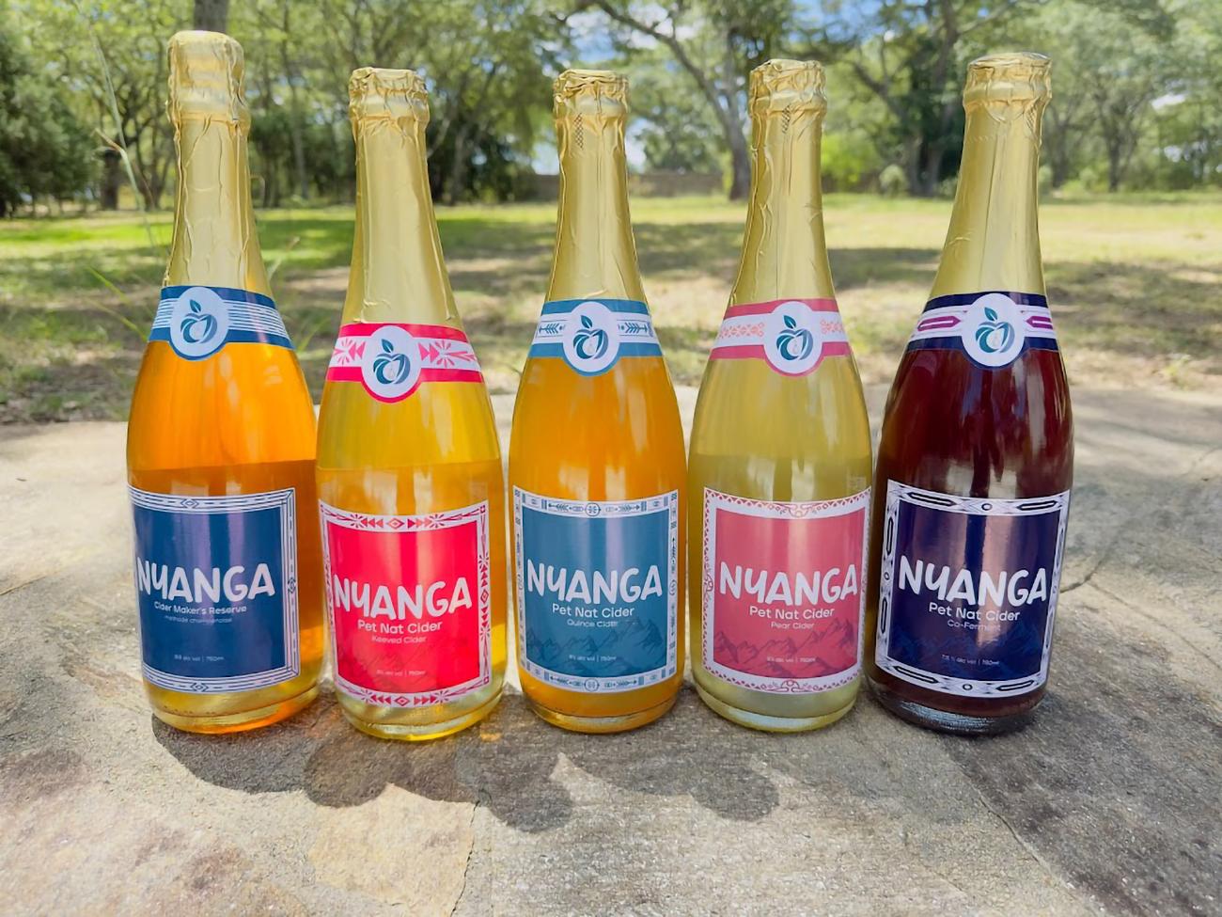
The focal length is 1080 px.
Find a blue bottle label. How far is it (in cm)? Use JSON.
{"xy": [968, 591], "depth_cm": 46.3}
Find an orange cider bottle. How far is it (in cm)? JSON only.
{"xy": [220, 443], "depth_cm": 49.3}
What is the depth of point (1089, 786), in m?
0.446
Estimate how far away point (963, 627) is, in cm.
46.6
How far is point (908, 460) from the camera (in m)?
0.494
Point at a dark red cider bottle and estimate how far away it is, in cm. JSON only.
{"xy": [978, 445], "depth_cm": 47.9}
